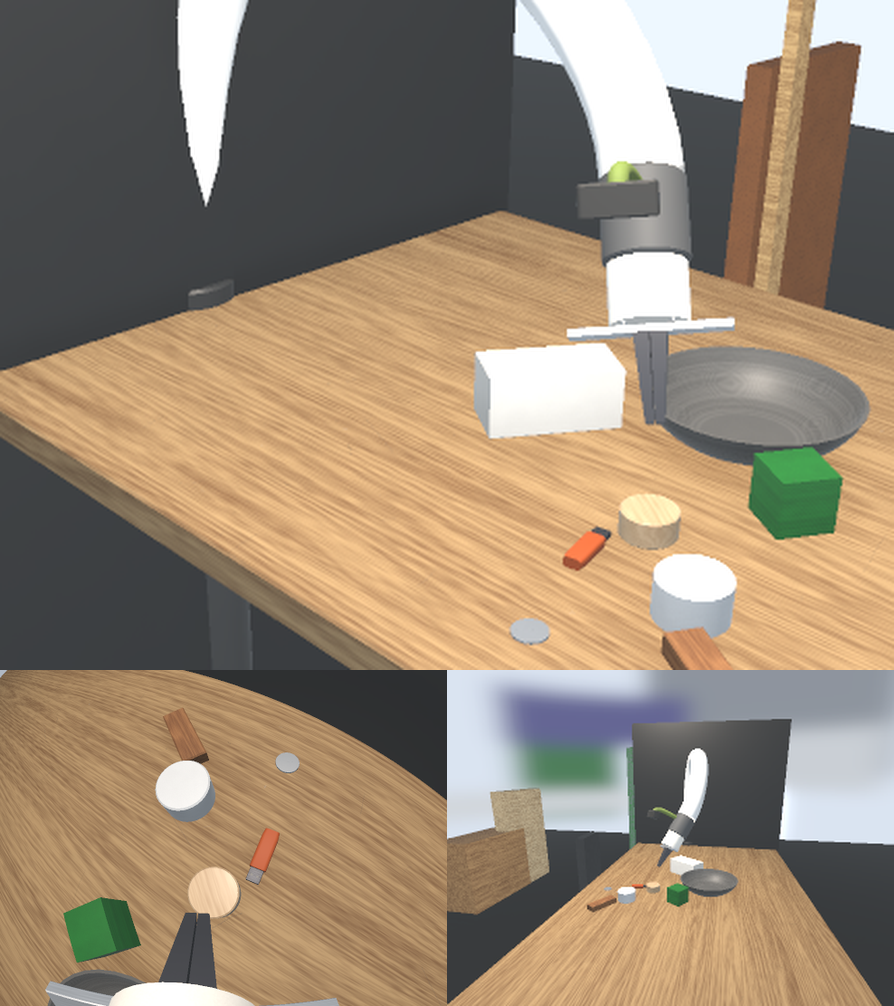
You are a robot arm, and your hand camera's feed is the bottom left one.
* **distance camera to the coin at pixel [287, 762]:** 0.245 m
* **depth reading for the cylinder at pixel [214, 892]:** 0.199 m
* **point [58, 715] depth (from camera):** 0.334 m
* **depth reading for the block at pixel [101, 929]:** 0.178 m
